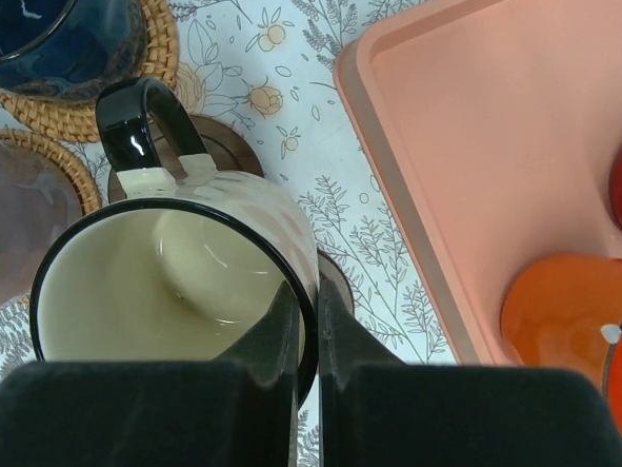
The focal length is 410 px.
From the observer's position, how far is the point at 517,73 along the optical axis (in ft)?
0.797

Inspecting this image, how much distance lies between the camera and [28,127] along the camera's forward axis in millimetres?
231

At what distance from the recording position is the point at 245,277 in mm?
176

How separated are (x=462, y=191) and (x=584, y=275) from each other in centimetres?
7.8

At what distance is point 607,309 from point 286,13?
226 millimetres

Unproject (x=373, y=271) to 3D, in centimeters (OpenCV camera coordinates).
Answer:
(3.9, 2.4, 26.2)

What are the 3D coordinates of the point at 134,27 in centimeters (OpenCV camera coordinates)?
(-8.7, -10.1, 20.3)

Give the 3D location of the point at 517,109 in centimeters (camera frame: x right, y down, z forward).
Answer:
(12.4, -7.4, 24.5)

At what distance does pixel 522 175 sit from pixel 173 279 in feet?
0.683

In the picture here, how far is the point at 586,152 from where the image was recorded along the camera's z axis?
25.1cm

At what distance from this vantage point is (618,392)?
172 mm

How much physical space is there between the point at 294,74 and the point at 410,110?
7.2cm

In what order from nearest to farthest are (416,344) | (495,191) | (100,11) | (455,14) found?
(100,11) < (455,14) < (495,191) < (416,344)

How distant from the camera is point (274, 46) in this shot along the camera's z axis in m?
0.243

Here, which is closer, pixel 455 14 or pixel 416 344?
pixel 455 14

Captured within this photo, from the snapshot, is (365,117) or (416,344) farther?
(416,344)

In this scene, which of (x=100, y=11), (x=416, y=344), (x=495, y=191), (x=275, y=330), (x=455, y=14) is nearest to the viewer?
(x=275, y=330)

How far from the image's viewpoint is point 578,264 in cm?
22.2

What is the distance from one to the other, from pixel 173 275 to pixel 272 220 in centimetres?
6.7

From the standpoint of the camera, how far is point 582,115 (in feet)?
0.816

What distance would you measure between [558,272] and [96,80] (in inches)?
10.11

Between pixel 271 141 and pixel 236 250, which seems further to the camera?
pixel 271 141

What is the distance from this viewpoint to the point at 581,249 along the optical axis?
257mm
